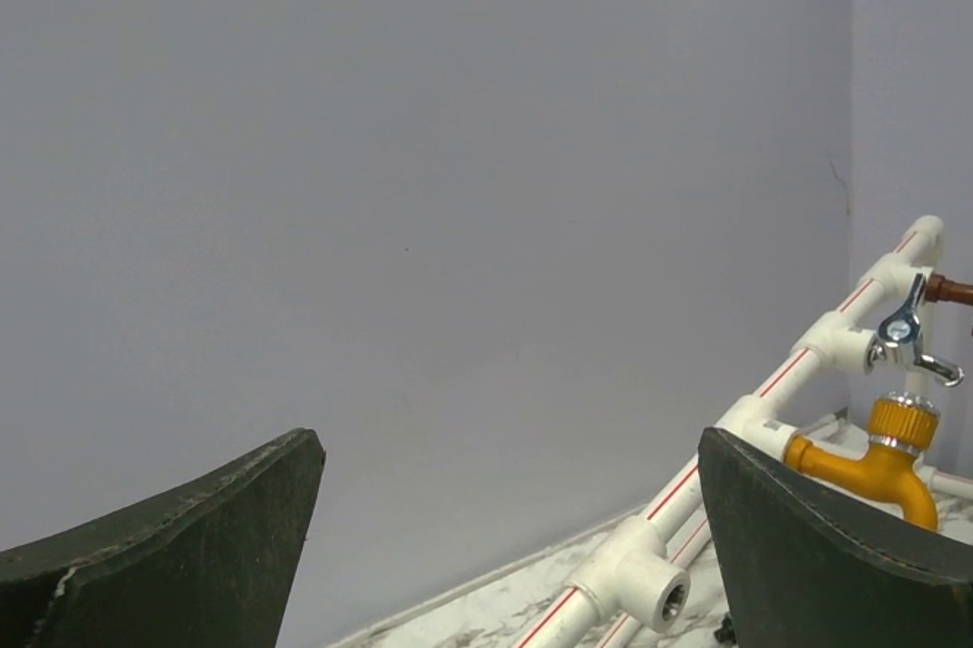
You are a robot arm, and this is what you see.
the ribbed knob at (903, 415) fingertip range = 34.5 centimeters
